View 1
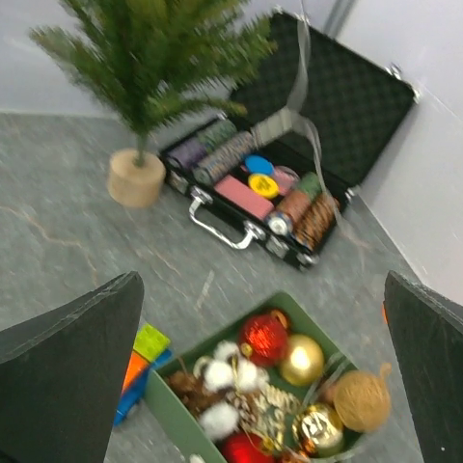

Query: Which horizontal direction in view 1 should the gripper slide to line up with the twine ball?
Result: right
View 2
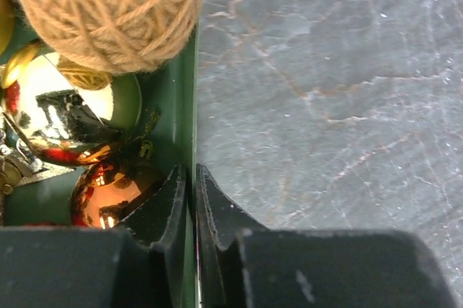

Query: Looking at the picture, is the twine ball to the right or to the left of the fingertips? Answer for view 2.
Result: left
